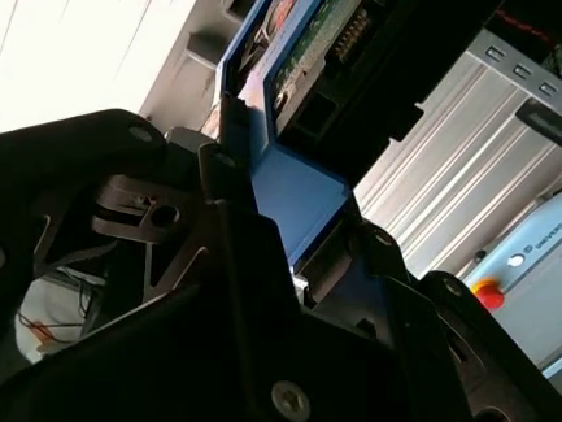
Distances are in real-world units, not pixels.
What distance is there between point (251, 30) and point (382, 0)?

Looks like 12.0 cm.

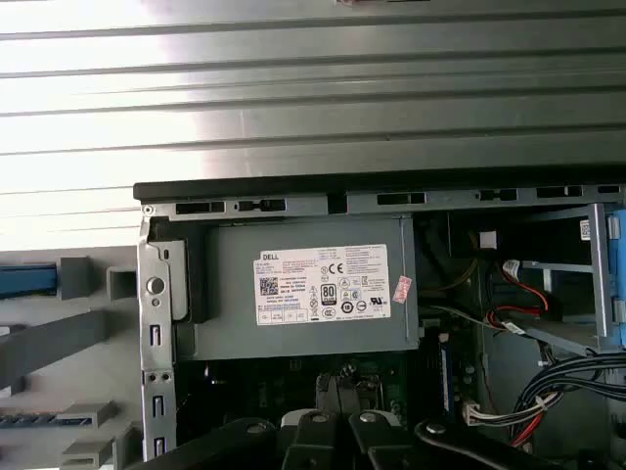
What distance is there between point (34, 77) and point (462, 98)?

Looks like 42.2 cm.

